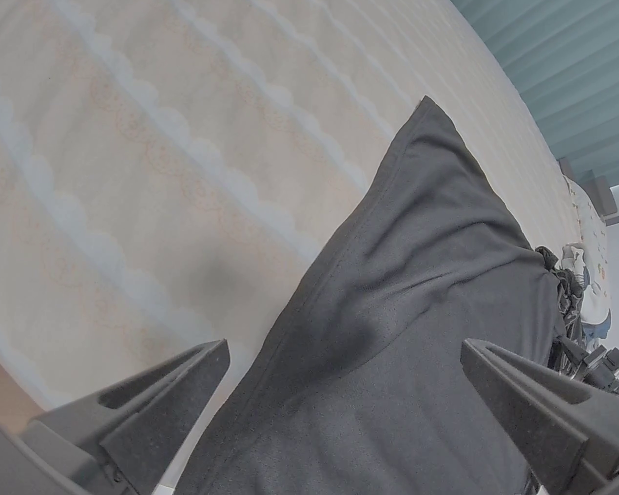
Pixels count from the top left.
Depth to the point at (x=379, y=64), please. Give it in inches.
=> about 9.4 in
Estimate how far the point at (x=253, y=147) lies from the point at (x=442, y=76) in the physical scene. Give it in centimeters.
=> about 37.4 cm
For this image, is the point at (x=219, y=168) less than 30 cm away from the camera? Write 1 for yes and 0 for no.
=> 1
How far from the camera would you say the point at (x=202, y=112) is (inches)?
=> about 5.5 in
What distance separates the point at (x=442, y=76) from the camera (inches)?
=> about 12.7 in
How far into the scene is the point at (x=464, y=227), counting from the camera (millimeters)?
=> about 242 mm
